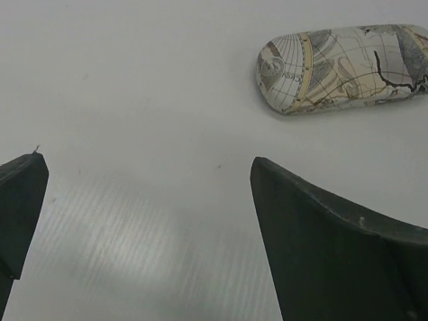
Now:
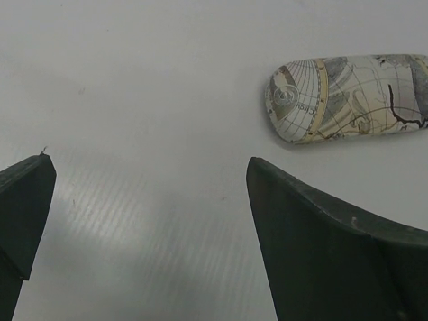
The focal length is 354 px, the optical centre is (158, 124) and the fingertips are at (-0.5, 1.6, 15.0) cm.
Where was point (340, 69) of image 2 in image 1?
[324, 40]
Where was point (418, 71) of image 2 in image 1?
[405, 38]
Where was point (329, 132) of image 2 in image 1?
[317, 98]
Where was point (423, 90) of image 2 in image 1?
[411, 55]
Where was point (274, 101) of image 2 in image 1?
[262, 73]
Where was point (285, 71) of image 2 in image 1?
[270, 46]
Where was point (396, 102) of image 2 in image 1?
[383, 67]
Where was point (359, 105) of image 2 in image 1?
[345, 71]
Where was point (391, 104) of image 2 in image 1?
[378, 69]
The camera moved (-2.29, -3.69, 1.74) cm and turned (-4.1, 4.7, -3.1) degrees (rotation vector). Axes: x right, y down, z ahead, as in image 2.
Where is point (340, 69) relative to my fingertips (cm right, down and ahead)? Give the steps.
Same point in image 1: (324, 40)
Lens distortion: small
Without the rotation = (324, 40) rotated by (4.1, -4.7, 3.1) degrees = (297, 24)
Parallax in y = 24 - 69 = -45 px
Pixels from centre = 24 - 124 = -100 px
Depth = (focal length × move down - pixels from centre × move ahead) / parallax = (354 × (-3.69) - (-100) × 1.74) / (-45) = (-1306.26 - (-174)) / (-45) = -1132.26 / (-45) = 25.2 cm
Right of the camera = (x - centre x) × depth / focal length = (340 - 158) × 25.2 / 354 = 13.0 cm
Down from the camera = (y - centre y) × depth / focal length = (69 - 124) × 25.2 / 354 = -3.9 cm
Offset = (right, down, depth) - fingertips = (13.0, -3.9, 25.2) - (-0.5, 1.6, 15.0) = (13.5, -5.5, 10.2) cm
Between the fingers? no
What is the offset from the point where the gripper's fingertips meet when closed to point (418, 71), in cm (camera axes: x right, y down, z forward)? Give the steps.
Same point in image 1: (405, 38)
Lens distortion: small
Without the rotation = (405, 38) rotated by (4.1, -4.7, 3.1) degrees = (373, 28)
Parallax in x = 373 - 418 = -45 px
Pixels from centre = 373 - 158 = 215 px
Depth = (focal length × move right - pixels from centre × move ahead) / parallax = (354 × (-2.29) - 215 × 1.74) / (-45) = (-810.66 - 374.1) / (-45) = -1184.76 / (-45) = 26.3 cm
Right of the camera ≈ 19.6 cm
Down from the camera ≈ -3.9 cm
Offset = (right, down, depth) - fingertips = (19.6, -3.9, 26.3) - (-0.5, 1.6, 15.0) = (20.1, -5.5, 11.3) cm
Between the fingers? no
